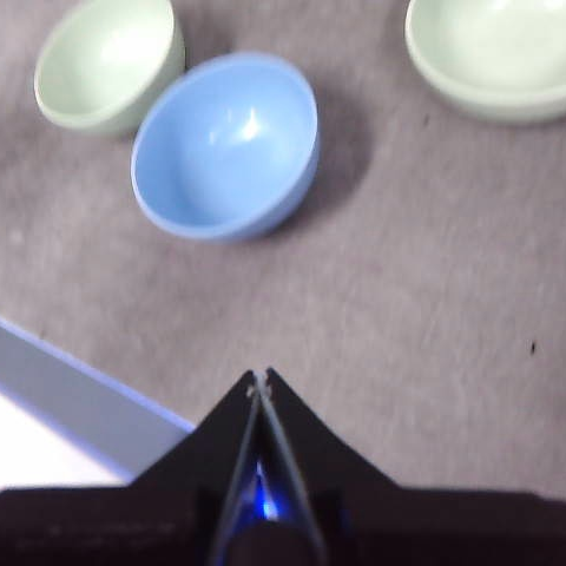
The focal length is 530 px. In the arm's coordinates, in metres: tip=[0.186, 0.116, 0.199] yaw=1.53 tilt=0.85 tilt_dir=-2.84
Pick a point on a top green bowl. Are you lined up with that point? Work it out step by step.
Top green bowl: pixel (116, 52)
Where the gripper would land, going straight down: (378, 458)
Error right in the picture ~ -0.206 m
Error up in the picture ~ 0.355 m
Picture right, in the arm's axes = (cos(yaw), sin(yaw)) = (cos(1.53), sin(1.53)) = (0.041, 0.999)
Picture up, in the arm's axes = (-sin(yaw), cos(yaw)) = (-0.999, 0.041)
Move = error right * picture right + error up * picture up = -0.206 * (0.041, 0.999) + 0.355 * (-0.999, 0.041) = (-0.363, -0.191) m
New position = tip + move = (0.186, 0.116) + (-0.363, -0.191) = (-0.177, -0.075) m
Length of the move = sqrt((-0.363)**2 + (-0.191)**2) = 0.410 m
Lined up (within 0.02 m)? 0.410 >= 0.02, so no
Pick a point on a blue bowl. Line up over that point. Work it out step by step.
Blue bowl: pixel (225, 150)
Where the gripper would land, going straight down: (378, 458)
Error right in the picture ~ -0.097 m
Error up in the picture ~ 0.230 m
Picture right, in the arm's axes = (cos(yaw), sin(yaw)) = (cos(1.53), sin(1.53)) = (0.041, 0.999)
Picture up, in the arm's axes = (-sin(yaw), cos(yaw)) = (-0.999, 0.041)
Move = error right * picture right + error up * picture up = -0.097 * (0.041, 0.999) + 0.230 * (-0.999, 0.041) = (-0.234, -0.087) m
New position = tip + move = (0.186, 0.116) + (-0.234, -0.087) = (-0.048, 0.029) m
Length of the move = sqrt((-0.234)**2 + (-0.087)**2) = 0.250 m
Lined up before the move (within 0.02 m)? 0.250 >= 0.02, so no
